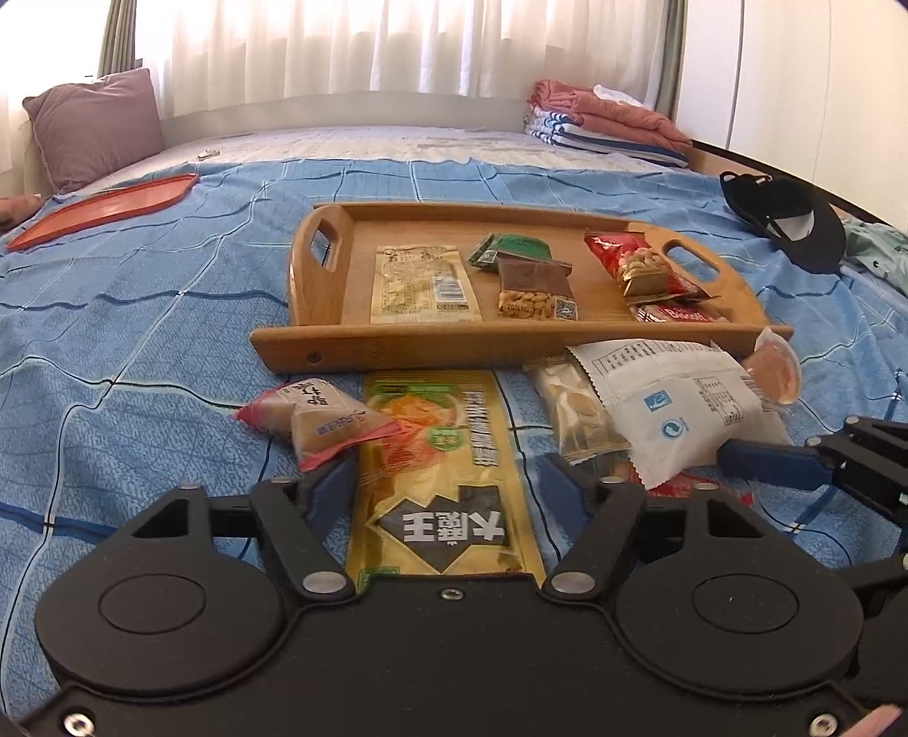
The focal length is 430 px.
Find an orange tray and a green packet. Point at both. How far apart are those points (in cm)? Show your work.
Orange tray: at (143, 198), depth ≈ 52.8 cm
Green packet: at (496, 244), depth ≈ 31.5 cm
Offset in the image plane ≈ 57.5 cm
Depth offset = 52.8 − 31.5 = 21.3 cm
Distance = √(offset in the image plane² + depth offset²) = √(57.5² + 21.3²) = 61.3 cm
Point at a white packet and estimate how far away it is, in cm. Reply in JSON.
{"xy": [676, 397], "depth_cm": 17.5}
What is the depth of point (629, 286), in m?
0.28
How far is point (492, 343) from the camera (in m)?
0.21
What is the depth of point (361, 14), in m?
1.17
